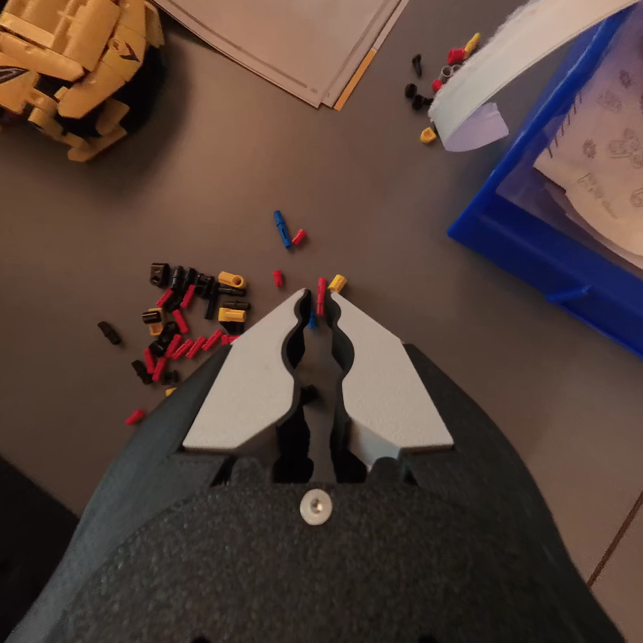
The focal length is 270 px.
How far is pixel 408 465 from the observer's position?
61 mm

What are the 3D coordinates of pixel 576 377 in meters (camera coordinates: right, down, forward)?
(0.154, 0.034, 0.163)

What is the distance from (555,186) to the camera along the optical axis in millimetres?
117

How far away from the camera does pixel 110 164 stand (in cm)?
17.8

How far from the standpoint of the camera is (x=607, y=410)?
0.530 feet

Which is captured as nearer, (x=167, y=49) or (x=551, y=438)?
(x=551, y=438)

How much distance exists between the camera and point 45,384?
0.168 meters

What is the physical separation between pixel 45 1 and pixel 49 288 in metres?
0.153

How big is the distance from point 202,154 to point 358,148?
4.05 inches

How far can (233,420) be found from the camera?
0.070m

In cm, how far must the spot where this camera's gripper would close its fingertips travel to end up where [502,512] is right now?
11.8

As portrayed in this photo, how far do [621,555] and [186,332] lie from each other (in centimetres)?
28.7

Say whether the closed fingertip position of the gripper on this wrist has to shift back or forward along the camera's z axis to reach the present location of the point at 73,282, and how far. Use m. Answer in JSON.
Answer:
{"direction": "forward", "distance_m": 0.020}

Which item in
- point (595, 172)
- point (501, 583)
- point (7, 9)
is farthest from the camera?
point (7, 9)

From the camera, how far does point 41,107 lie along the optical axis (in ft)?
0.461

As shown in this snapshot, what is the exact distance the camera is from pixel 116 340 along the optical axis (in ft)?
0.540

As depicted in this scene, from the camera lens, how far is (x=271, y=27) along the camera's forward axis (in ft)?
0.595

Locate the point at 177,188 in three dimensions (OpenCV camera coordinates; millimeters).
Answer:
(-94, -87, 176)

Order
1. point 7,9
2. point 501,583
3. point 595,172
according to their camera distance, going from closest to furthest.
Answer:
point 501,583 → point 595,172 → point 7,9

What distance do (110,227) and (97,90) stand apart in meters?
0.073

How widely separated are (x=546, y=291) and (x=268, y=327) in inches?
5.58

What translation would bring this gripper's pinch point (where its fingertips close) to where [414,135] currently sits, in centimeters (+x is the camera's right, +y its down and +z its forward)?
(6.1, -10.6, 2.4)

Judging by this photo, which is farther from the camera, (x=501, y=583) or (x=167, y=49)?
(x=167, y=49)

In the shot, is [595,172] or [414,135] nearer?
[595,172]

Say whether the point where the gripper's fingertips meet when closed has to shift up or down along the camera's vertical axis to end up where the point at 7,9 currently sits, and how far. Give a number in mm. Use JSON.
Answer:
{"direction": "up", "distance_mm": 146}

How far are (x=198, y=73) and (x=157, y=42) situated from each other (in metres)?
0.025

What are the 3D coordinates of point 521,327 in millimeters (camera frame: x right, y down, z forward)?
(123, 3, 166)
